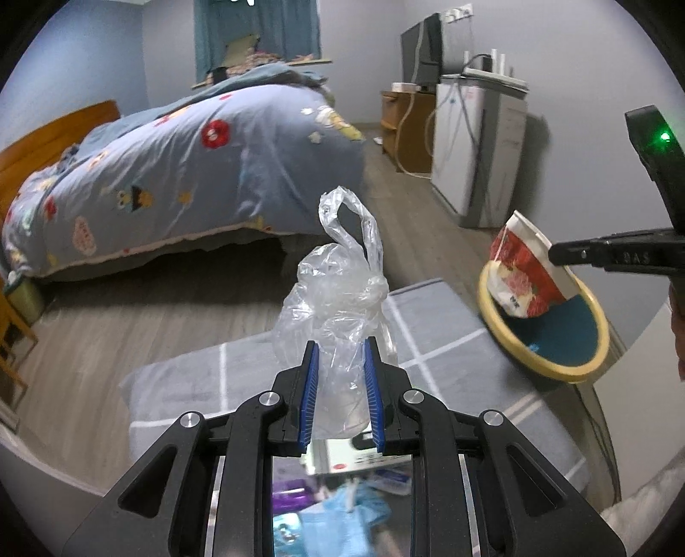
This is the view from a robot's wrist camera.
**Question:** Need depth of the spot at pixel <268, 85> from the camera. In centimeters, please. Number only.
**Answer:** 55.2

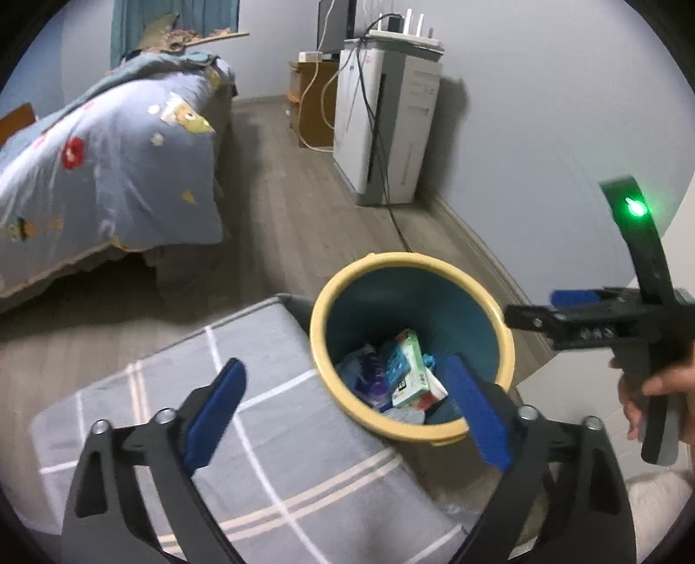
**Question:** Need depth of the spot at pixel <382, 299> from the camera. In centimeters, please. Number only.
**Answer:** 42.5

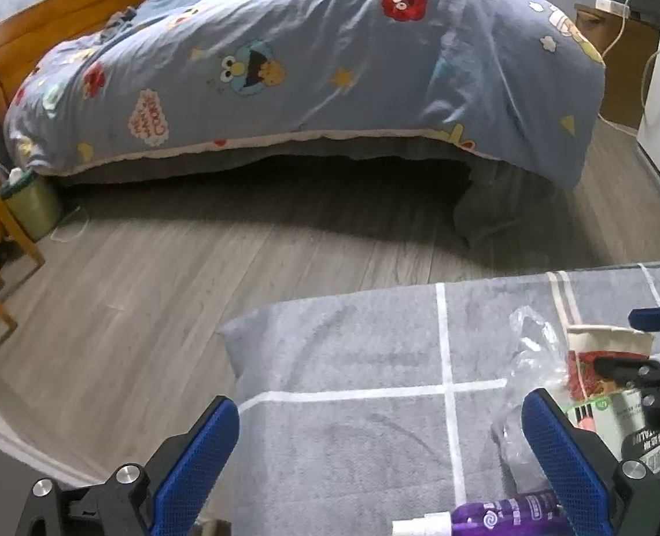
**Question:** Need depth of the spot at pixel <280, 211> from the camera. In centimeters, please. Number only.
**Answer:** 84.4

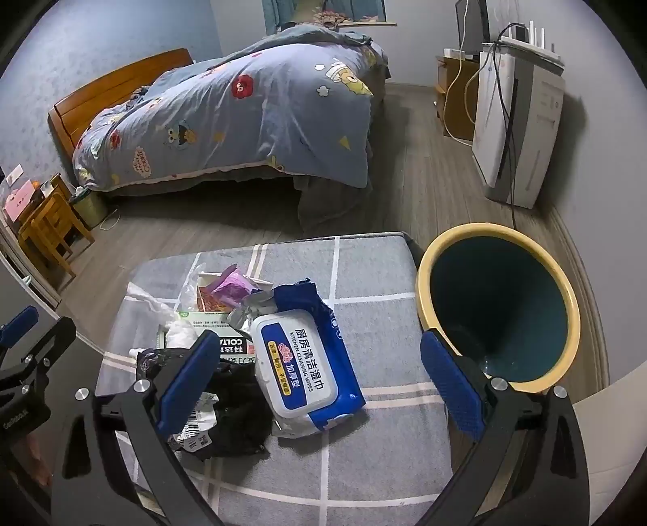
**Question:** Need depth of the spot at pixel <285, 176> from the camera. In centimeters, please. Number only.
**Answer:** 73.2

